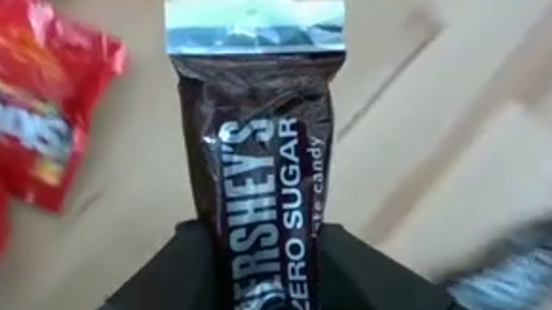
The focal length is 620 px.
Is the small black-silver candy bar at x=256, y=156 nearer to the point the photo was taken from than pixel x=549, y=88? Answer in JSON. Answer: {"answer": true}
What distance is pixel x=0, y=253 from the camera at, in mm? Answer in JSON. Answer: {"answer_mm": 227}
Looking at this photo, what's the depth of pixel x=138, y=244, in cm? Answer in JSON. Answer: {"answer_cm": 24.2}
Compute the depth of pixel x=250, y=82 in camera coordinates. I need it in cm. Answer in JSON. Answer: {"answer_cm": 10.5}
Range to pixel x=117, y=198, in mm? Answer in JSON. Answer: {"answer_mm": 242}
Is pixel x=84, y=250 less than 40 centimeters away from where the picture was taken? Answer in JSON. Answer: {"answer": true}
